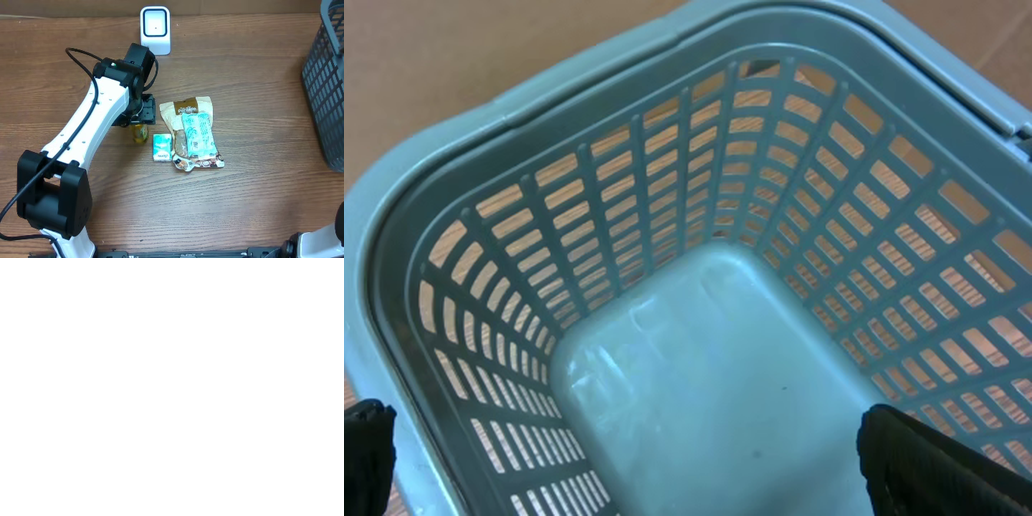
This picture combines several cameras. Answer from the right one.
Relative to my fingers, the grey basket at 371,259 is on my left.
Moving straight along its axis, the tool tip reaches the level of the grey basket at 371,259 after 9cm.
